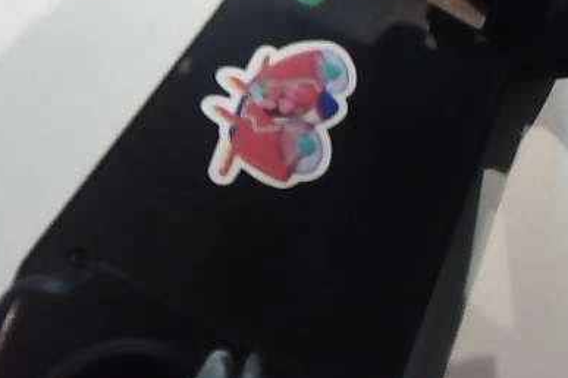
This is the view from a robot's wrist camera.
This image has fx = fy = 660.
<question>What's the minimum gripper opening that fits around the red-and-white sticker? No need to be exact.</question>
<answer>0.03 m.</answer>
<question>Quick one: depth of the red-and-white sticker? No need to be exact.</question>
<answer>0.16 m.</answer>
